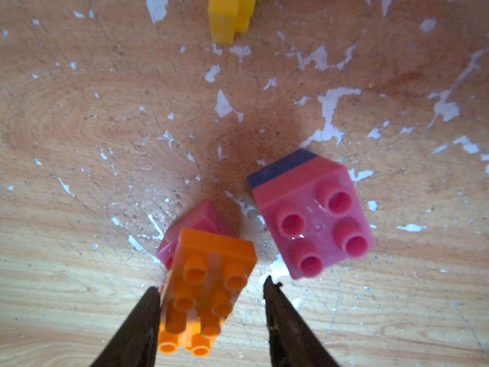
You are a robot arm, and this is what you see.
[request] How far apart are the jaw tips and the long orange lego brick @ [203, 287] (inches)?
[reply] 0.6 in
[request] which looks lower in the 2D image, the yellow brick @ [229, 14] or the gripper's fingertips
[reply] The gripper's fingertips
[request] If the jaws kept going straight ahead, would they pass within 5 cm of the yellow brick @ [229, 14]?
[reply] No
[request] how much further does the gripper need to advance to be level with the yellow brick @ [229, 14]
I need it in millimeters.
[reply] 21 mm
